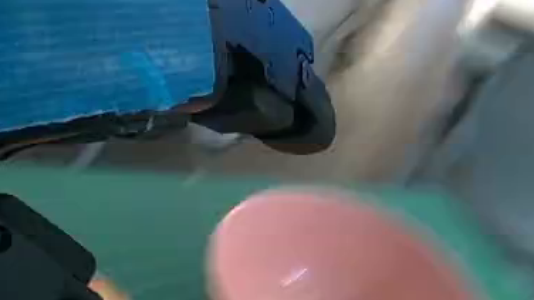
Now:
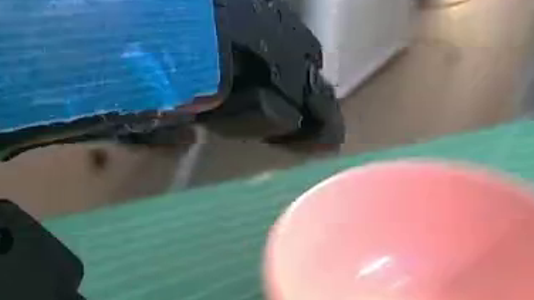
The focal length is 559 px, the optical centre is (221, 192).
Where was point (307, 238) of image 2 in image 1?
[242, 238]
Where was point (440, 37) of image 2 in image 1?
[346, 105]
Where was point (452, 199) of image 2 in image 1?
[364, 235]
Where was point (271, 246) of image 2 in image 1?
[217, 241]
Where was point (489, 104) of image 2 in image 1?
[372, 174]
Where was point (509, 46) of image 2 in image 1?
[397, 129]
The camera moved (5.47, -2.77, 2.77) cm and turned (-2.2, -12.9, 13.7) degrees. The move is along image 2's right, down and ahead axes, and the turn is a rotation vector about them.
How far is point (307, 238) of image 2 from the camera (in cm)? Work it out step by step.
In image 1: (242, 238)
Lens distortion: small
Corrected for the turn = (242, 238) rotated by (2.2, 12.9, -13.7) degrees = (378, 196)
Parallax in x = 378 − 307 = 71 px
Pixels from centre = 378 − 221 = 157 px
Depth = (focal length × move right − pixels from centre × move ahead) ÷ parallax = (559 × 5.47 − 157 × 2.77) ÷ 71 = (3057.73 − 434.89) ÷ 71 = 2622.84 ÷ 71 = 36.9 cm
